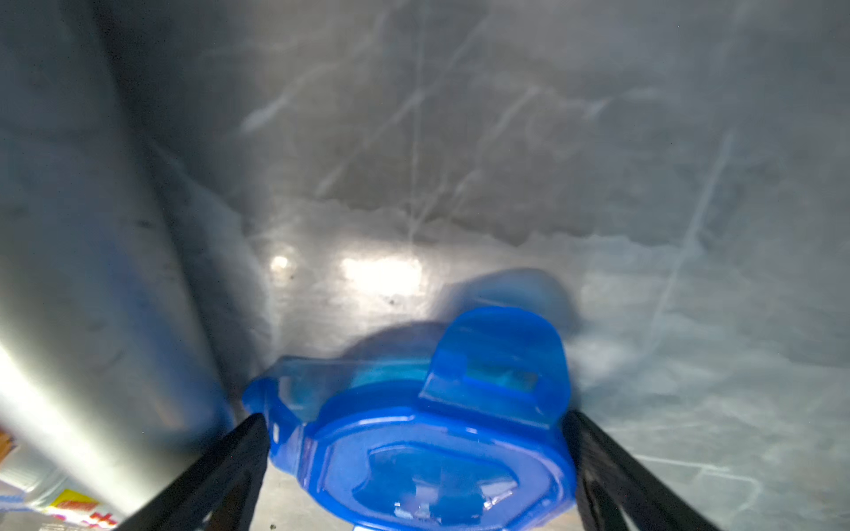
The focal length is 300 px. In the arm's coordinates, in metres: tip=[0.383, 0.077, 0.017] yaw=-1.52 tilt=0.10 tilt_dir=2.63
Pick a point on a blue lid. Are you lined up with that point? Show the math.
Blue lid: at (446, 452)
Spot straight below the gripper: (417, 428)
Gap right in the image ≈ 0.009 m
Gap up in the image ≈ 0.002 m
Image right, in the arm's axes = (cos(yaw), sin(yaw)) = (cos(-1.52), sin(-1.52)) = (0.051, -0.999)
Image up, in the arm's axes = (-sin(yaw), cos(yaw)) = (0.999, 0.051)
Move = gap right * image right + gap up * image up = 0.009 * (0.051, -0.999) + 0.002 * (0.999, 0.051) = (0.002, -0.009) m
Goal = tip + move = (0.383, 0.077) + (0.002, -0.009) = (0.385, 0.068) m
Distance to move = sqrt(0.002^2 + (-0.009)^2) = 0.009 m
Lined up (within 0.02 m)? 0.009 < 0.02, so yes
